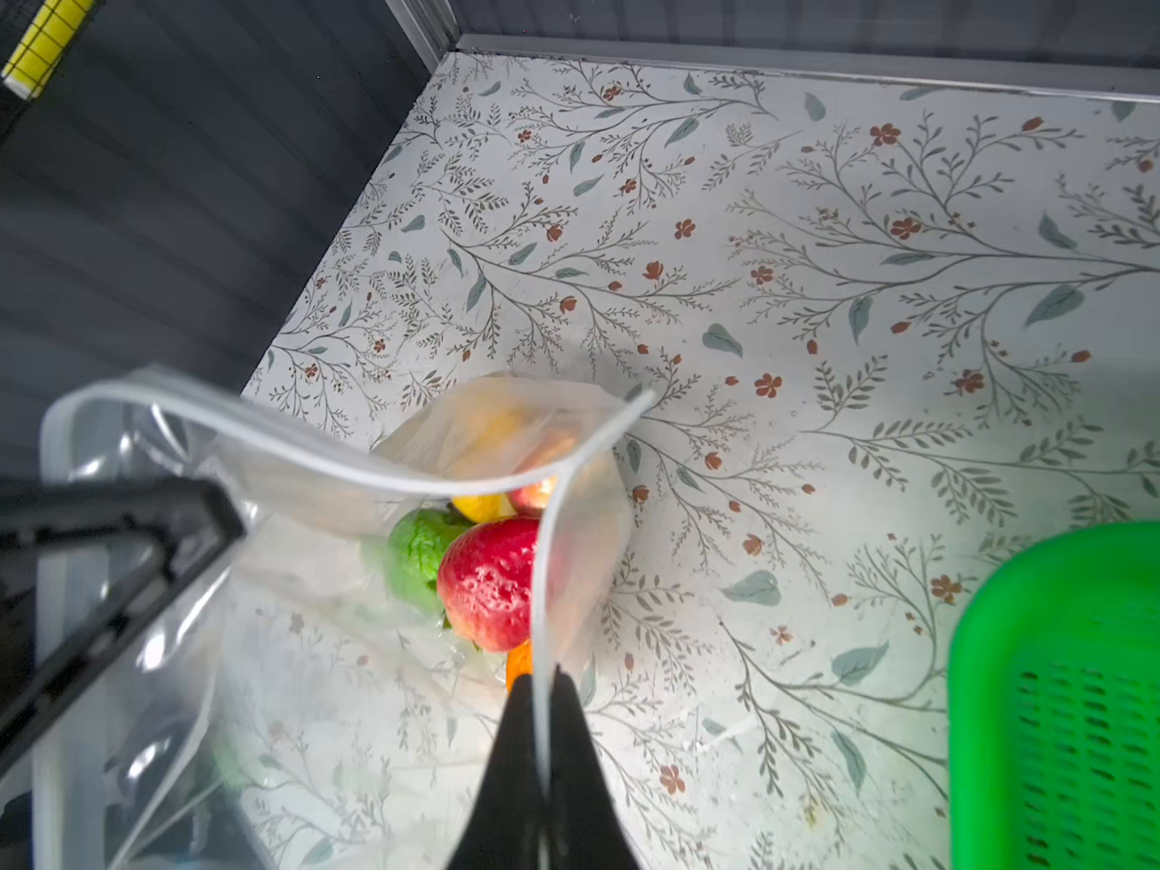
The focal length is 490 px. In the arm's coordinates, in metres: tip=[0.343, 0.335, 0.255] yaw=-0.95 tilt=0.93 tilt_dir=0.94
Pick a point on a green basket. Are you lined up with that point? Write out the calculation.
Green basket: at (1109, 644)
Spot straight below the gripper: (692, 659)
Error right in the picture ≈ 0.193 m
Error up in the picture ≈ 0.007 m
Picture right, in the arm's axes = (cos(yaw), sin(yaw)) = (cos(-0.95), sin(-0.95)) = (0.582, -0.813)
Picture up, in the arm's axes = (-sin(yaw), cos(yaw)) = (0.813, 0.582)
Move = error right × picture right + error up × picture up = 0.193 × (0.582, -0.813) + 0.007 × (0.813, 0.582) = (0.118, -0.153) m
Goal = tip + move = (0.343, 0.335) + (0.118, -0.153) = (0.461, 0.182) m
Length of the move = √(0.118² + (-0.153)²) = 0.193 m
Lined up (within 0.02 m)? 0.193 ≥ 0.02, so no
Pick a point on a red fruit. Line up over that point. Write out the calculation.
Red fruit: at (486, 566)
Spot straight below the gripper: (692, 659)
Error right in the picture ≈ -0.074 m
Error up in the picture ≈ 0.041 m
Picture right, in the arm's axes = (cos(yaw), sin(yaw)) = (cos(-0.95), sin(-0.95)) = (0.582, -0.813)
Picture up, in the arm's axes = (-sin(yaw), cos(yaw)) = (0.813, 0.582)
Move = error right × picture right + error up × picture up = -0.074 × (0.582, -0.813) + 0.041 × (0.813, 0.582) = (-0.010, 0.084) m
Goal = tip + move = (0.343, 0.335) + (-0.010, 0.084) = (0.333, 0.419) m
Length of the move = √((-0.010)² + 0.084²) = 0.085 m
Already lined up (within 0.02 m)? 0.085 ≥ 0.02, so no
